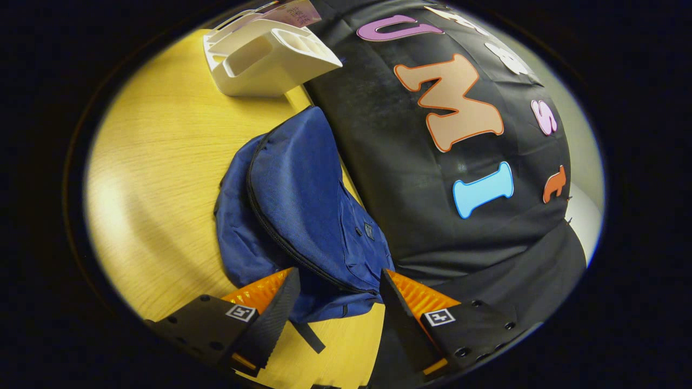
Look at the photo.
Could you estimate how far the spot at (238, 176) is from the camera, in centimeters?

Approximately 15.3 cm

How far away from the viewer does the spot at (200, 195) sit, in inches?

Approximately 4.9 in

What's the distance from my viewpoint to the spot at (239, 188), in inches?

Approximately 5.9 in

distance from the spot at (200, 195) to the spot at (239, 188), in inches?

Approximately 1.7 in

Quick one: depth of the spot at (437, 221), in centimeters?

Approximately 58.8 cm

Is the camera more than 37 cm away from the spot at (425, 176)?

Yes

